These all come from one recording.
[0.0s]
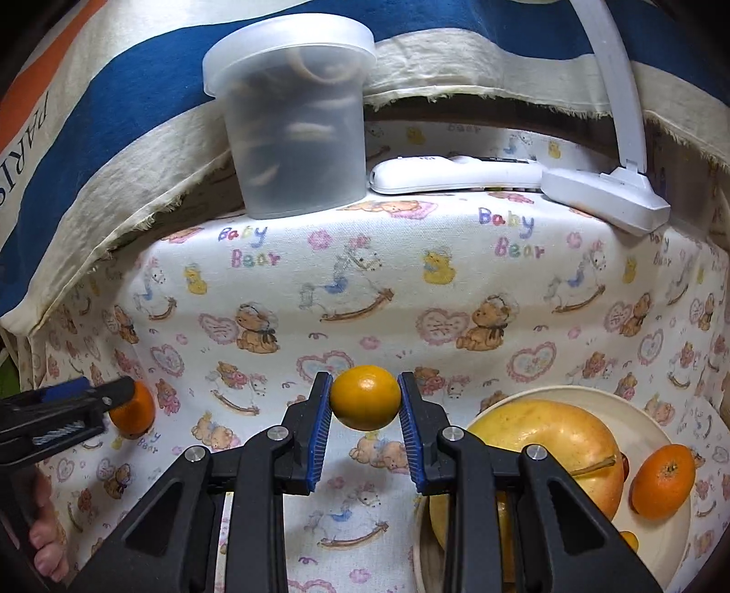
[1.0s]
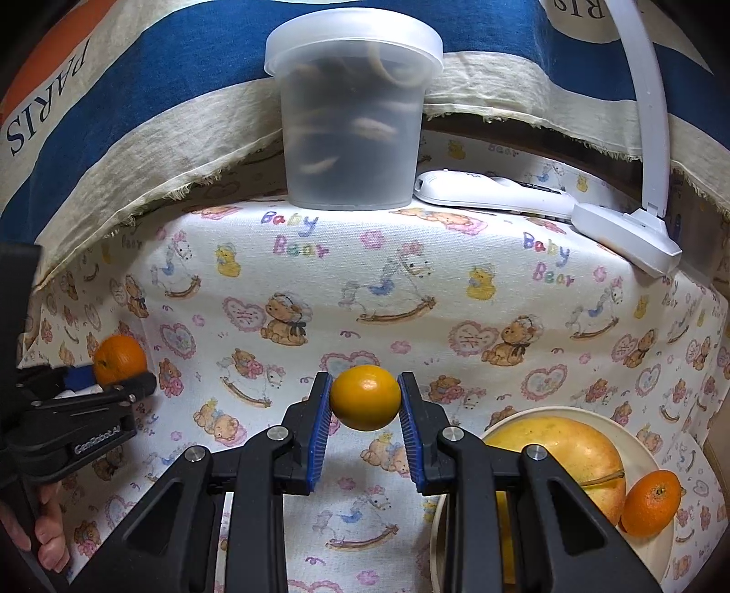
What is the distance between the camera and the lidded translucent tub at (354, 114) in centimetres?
11 cm.
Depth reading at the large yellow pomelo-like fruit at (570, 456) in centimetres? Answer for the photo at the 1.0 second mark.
8 cm.
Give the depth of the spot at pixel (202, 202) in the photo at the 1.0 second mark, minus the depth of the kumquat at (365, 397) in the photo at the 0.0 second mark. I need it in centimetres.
5 cm.
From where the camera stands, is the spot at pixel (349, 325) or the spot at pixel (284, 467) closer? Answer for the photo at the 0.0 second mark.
The spot at pixel (284, 467).
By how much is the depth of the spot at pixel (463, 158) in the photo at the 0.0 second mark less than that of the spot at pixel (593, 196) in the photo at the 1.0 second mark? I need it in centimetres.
3 cm.
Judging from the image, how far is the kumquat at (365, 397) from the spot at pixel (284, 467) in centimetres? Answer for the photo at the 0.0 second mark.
4 cm.
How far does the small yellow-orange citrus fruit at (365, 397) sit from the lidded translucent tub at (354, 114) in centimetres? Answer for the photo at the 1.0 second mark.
12 cm.
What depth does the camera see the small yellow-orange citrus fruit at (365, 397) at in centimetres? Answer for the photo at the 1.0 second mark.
10 cm.
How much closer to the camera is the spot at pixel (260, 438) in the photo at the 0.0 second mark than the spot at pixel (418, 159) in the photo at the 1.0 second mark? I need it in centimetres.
13 cm.
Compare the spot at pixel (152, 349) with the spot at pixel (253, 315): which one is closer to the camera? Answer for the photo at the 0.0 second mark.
The spot at pixel (253, 315).
